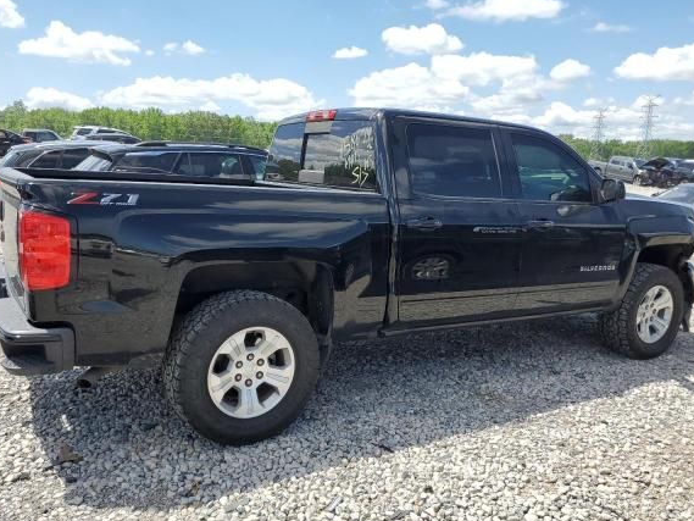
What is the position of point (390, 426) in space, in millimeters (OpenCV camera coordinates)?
(271, 1026, 3526)

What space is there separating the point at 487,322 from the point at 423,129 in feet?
4.83

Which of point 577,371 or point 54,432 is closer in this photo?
point 54,432

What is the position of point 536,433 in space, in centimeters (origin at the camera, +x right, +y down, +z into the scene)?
(116, 107, 353)

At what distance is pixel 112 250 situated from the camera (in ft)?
9.00

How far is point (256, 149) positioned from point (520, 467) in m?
7.91

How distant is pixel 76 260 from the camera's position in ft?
8.80

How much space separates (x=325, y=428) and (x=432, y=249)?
1.33m

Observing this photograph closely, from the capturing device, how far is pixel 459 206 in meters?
3.88

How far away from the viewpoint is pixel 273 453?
3163mm

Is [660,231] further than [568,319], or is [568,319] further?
[568,319]

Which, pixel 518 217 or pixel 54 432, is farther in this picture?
pixel 518 217

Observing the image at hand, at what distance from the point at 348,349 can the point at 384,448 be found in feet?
5.58

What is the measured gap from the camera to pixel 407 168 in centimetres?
376

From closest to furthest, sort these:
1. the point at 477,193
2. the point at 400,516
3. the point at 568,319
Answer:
the point at 400,516
the point at 477,193
the point at 568,319

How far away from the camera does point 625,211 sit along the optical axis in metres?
4.79

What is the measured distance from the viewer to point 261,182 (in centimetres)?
460

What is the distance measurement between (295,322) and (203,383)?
0.60m

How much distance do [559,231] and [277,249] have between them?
7.60 ft

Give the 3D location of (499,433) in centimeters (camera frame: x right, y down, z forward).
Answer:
(93, 106, 351)

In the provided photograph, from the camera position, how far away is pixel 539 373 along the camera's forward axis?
4561 millimetres

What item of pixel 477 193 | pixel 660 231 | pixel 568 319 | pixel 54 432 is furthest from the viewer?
pixel 568 319

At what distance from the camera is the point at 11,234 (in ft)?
10.2
